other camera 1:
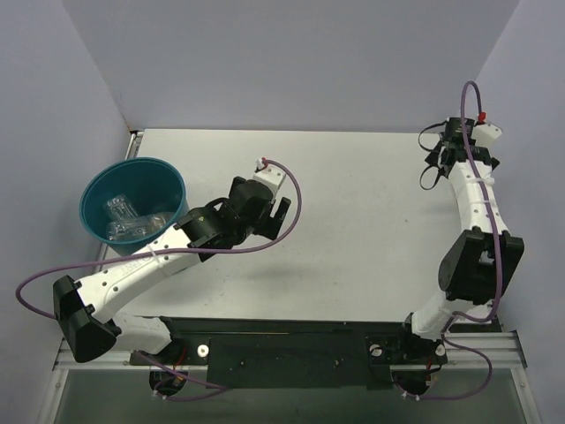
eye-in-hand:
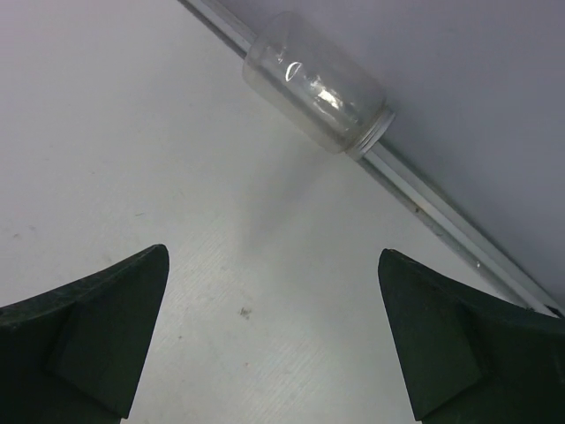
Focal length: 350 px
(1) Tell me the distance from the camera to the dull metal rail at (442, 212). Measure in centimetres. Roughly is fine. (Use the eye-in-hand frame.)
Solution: 36 cm
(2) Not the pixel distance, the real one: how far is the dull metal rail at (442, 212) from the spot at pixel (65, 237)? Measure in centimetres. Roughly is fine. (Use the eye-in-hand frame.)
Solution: 38 cm
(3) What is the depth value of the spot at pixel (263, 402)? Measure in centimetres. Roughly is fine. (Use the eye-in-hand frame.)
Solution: 34 cm
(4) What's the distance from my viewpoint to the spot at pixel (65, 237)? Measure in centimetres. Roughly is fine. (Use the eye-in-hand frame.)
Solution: 33 cm
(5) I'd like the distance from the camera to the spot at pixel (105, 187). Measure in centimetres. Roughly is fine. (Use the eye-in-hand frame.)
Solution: 34 cm
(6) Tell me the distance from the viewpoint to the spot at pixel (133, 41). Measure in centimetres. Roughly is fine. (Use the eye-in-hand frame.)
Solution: 34 cm
